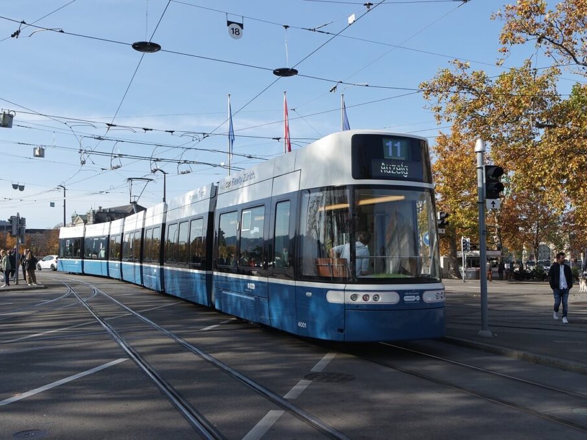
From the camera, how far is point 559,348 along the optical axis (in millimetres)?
9844

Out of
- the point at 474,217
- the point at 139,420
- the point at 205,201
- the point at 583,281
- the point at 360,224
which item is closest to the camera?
the point at 139,420

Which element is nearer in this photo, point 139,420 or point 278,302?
point 139,420

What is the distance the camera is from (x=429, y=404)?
6.58 m

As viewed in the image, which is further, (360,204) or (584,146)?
(584,146)

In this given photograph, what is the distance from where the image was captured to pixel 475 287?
30.9 meters

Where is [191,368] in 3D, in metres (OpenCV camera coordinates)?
(-1.47, 2.14, 8.66)

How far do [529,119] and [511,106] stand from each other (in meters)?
0.86

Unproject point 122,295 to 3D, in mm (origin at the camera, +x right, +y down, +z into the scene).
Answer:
(-6511, 2888, 22818)

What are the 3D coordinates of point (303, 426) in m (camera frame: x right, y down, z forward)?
(0.09, 1.99, 5.73)

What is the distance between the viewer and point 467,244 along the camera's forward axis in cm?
3687

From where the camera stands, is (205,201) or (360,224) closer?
(360,224)

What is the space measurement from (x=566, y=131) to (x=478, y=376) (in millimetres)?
13788

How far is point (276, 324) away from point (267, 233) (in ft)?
5.81

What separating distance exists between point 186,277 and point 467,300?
980 cm

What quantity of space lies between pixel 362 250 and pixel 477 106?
1425 centimetres

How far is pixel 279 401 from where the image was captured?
263 inches

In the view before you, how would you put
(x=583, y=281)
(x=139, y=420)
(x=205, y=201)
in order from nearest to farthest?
(x=139, y=420) → (x=205, y=201) → (x=583, y=281)

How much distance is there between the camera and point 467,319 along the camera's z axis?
14.5 meters

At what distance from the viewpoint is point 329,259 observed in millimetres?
9267

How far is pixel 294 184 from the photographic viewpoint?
10.5 meters

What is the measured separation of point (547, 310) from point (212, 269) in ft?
31.3

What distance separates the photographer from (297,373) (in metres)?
8.27
